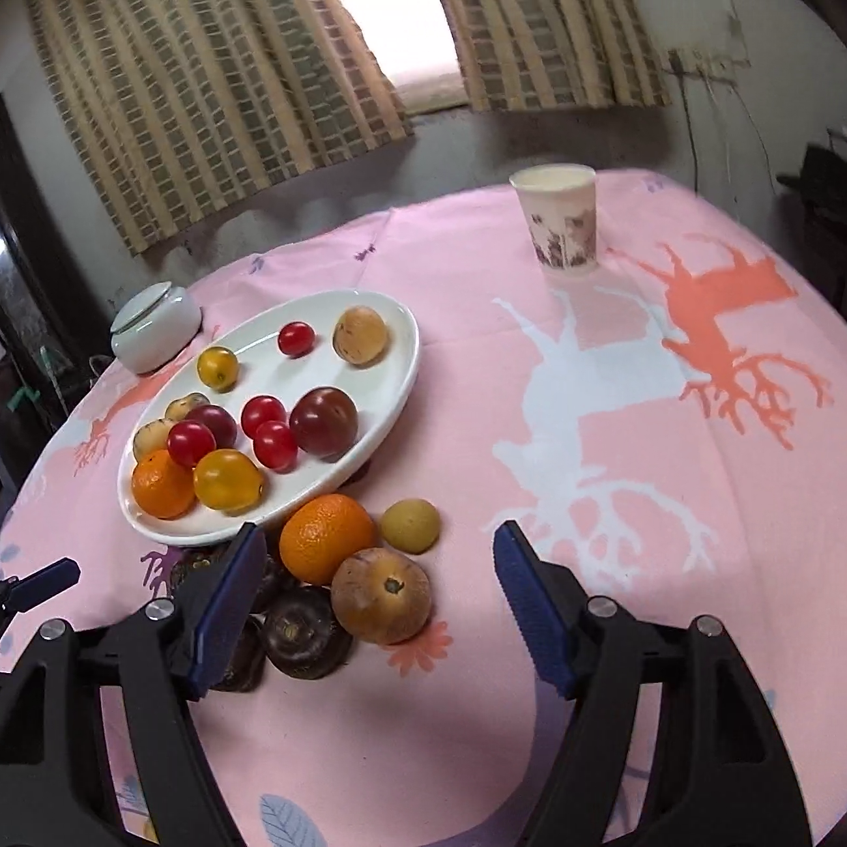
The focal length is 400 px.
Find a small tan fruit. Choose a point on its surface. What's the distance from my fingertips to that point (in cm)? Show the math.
Where the fingertips would meet: pixel (385, 535), depth ≈ 12.9 cm
Small tan fruit: pixel (359, 336), depth ≈ 27.4 cm
Ahead = object depth - fingertip depth = 27.4 - 12.9 = 14.5 cm
Right of the fingertips ≈ -1.7 cm
Down from the fingertips ≈ -9.8 cm
Total distance = sqrt(ahead^2 + right^2 + down^2) = sqrt(14.5^2 + (-1.7)^2 + (-9.8)^2) = 17.6 cm
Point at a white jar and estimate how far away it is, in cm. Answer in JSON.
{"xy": [160, 318], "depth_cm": 44.9}
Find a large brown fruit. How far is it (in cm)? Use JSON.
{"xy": [381, 592], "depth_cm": 14.7}
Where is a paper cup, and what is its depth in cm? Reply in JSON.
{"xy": [558, 195], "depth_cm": 23.7}
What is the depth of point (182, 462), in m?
0.233
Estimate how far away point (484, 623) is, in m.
0.148
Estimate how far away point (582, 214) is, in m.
0.247
